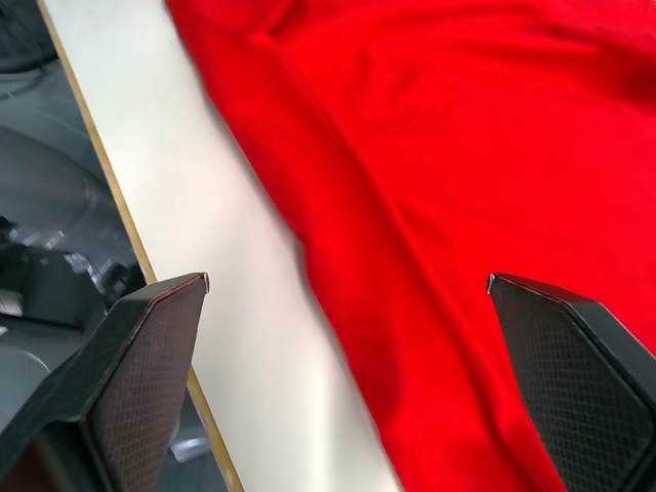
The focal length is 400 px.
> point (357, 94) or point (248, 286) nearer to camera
point (248, 286)
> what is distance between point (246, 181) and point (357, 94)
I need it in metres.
approximately 0.083 m
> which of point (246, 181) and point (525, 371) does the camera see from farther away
point (246, 181)
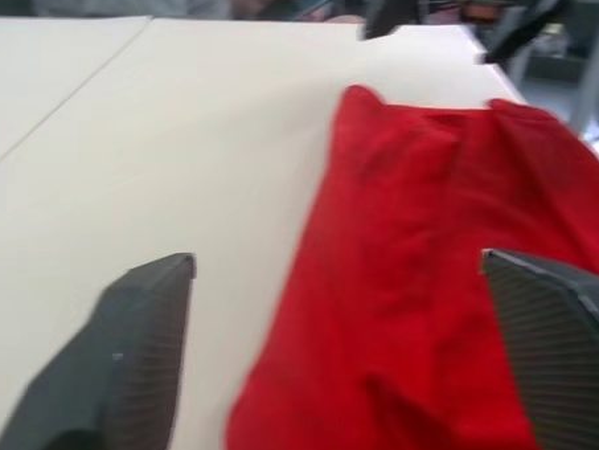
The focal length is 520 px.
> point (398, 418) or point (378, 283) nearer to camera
point (398, 418)
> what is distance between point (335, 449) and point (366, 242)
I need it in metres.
approximately 0.116 m
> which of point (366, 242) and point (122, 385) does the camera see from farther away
point (366, 242)
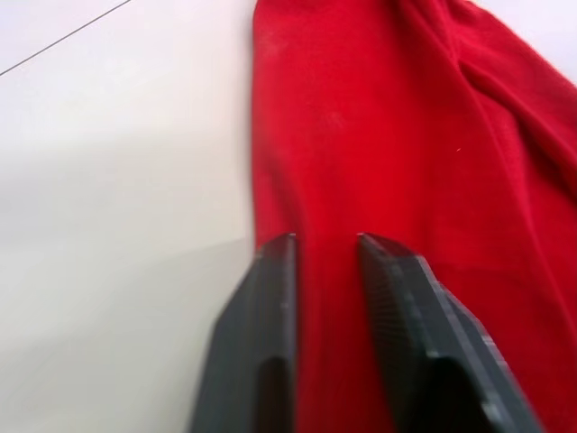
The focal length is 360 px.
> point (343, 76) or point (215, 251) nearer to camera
point (215, 251)
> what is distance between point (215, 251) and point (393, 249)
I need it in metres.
approximately 0.056 m
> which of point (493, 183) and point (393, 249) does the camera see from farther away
point (493, 183)
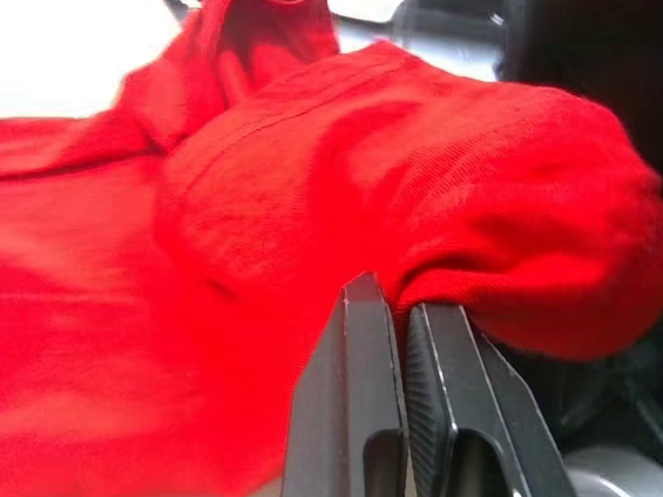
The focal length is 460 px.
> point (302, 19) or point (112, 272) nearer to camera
point (112, 272)
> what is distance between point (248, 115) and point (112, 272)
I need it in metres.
approximately 0.074 m
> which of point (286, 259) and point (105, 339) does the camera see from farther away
point (105, 339)
